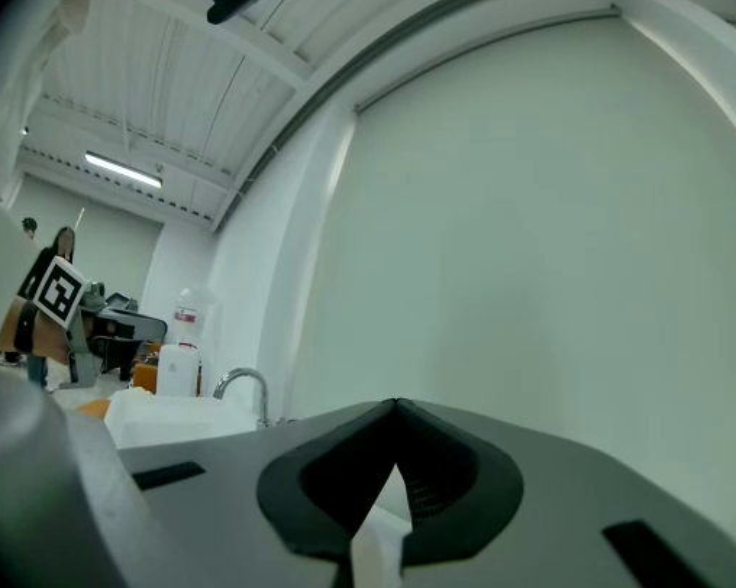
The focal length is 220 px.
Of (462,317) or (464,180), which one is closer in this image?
(462,317)

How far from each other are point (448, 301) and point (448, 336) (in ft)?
0.262

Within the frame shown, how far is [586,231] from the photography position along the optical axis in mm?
289

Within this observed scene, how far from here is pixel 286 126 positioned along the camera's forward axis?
157.2 cm

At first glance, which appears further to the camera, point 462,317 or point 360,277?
point 360,277

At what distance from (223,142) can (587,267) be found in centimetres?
297.1

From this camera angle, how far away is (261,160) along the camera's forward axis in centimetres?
196.2

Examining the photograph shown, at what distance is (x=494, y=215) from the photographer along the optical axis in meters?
0.438

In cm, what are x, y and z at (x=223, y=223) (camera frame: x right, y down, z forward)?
(-239.3, -113.7, 326.3)

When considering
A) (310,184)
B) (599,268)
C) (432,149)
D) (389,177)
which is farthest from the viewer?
(310,184)

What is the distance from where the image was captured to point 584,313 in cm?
27.1

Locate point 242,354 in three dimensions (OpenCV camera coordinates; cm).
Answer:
(-57.4, 26.9, 93.0)

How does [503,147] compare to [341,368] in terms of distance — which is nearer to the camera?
[503,147]

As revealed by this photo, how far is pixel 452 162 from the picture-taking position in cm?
56.3

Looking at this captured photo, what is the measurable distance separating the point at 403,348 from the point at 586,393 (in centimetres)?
39.7

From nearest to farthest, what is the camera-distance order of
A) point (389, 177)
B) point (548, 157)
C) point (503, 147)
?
point (548, 157) → point (503, 147) → point (389, 177)

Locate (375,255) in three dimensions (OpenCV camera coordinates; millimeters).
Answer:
(24, -122, 689)

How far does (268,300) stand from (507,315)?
0.805 metres

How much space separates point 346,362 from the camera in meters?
0.656

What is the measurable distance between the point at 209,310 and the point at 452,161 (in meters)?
1.967

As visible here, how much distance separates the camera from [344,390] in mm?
636

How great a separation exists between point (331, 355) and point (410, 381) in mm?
320

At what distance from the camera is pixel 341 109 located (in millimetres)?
1105
